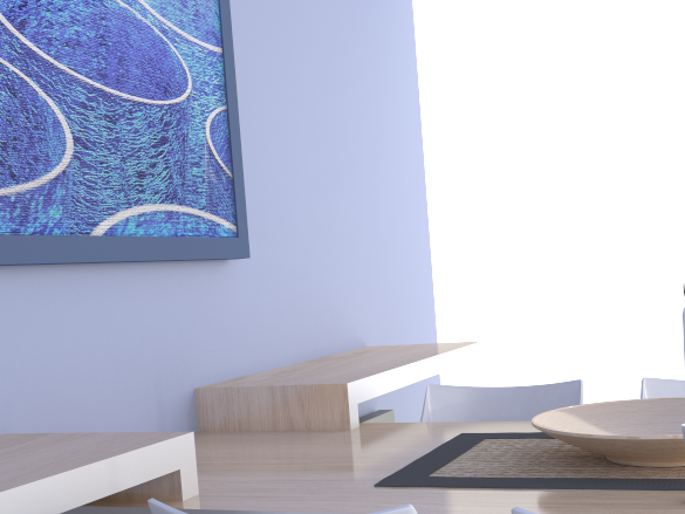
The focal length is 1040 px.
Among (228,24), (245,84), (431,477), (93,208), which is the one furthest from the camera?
(245,84)

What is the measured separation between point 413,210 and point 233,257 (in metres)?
1.84

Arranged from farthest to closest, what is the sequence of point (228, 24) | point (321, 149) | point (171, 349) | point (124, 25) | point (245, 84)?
point (321, 149), point (245, 84), point (228, 24), point (171, 349), point (124, 25)

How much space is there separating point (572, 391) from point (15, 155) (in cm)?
156

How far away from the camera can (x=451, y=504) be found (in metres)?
1.74

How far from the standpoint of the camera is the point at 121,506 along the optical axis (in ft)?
6.25

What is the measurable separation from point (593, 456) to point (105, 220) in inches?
47.7

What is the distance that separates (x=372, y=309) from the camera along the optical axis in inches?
163

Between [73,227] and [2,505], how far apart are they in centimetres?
95

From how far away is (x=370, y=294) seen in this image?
13.5 feet

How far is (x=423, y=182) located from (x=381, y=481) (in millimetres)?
3006

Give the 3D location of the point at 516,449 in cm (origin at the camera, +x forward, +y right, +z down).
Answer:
(221, 37, 41)

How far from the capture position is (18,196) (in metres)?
2.15

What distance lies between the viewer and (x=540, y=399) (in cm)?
288

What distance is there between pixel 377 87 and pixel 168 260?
6.37 feet

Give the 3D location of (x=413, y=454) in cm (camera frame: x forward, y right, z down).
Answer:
(224, 15, 43)

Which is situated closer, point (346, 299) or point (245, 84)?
point (245, 84)

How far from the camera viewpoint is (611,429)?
215 cm

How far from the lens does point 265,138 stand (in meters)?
3.38

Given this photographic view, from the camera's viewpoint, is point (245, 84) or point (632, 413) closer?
point (632, 413)

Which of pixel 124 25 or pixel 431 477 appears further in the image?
pixel 124 25

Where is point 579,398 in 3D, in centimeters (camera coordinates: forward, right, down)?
(279, 63, 38)

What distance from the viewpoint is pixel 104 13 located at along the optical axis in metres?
2.50
